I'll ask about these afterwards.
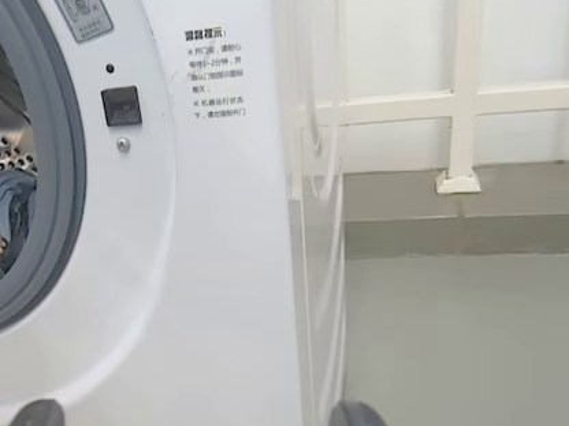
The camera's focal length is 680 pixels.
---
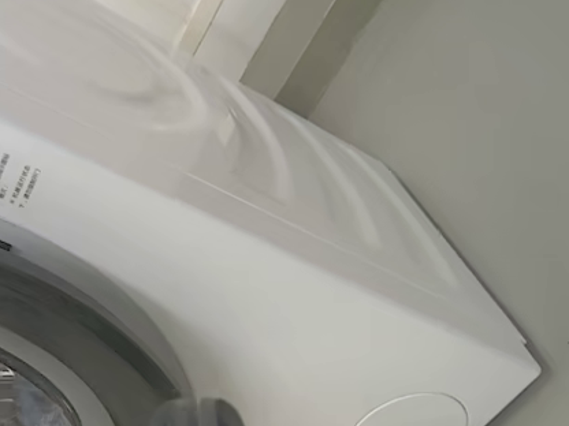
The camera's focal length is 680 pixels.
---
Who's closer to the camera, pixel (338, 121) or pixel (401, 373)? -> pixel (401, 373)
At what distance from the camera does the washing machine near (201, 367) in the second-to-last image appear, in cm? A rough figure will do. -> 43 centimeters
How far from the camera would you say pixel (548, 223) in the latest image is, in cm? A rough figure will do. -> 63 centimeters
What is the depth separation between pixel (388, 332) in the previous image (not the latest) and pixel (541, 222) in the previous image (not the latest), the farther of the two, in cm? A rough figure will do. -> 17 centimeters
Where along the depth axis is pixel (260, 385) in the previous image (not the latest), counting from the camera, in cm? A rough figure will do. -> 43 centimeters
